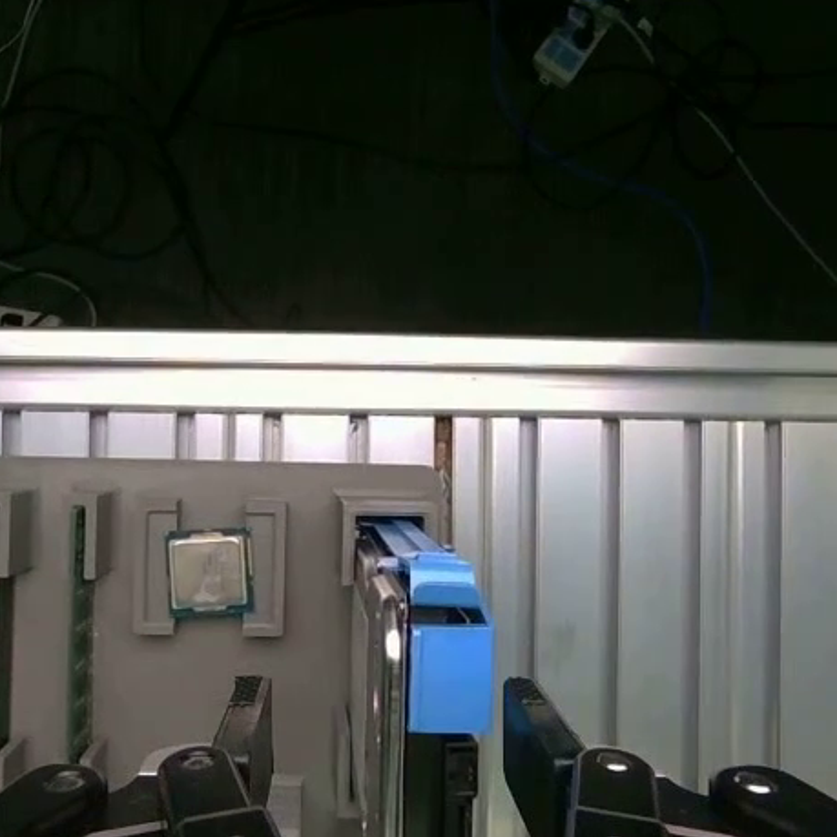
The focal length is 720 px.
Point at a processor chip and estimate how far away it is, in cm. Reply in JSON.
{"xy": [208, 564], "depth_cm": 31.1}
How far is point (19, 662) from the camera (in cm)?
31.9
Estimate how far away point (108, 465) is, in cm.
32.3
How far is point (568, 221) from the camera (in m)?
1.193
